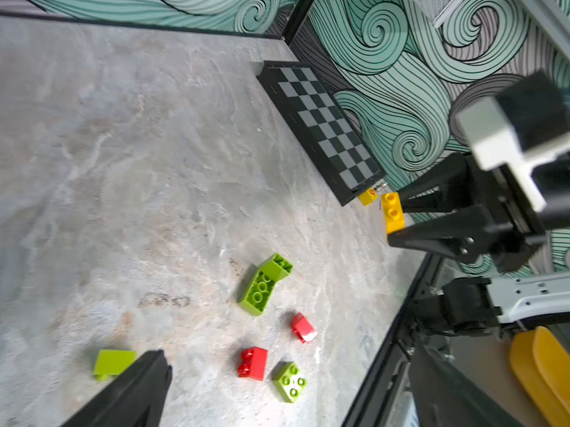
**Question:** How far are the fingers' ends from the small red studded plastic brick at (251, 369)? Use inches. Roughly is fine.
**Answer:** About 10 inches.

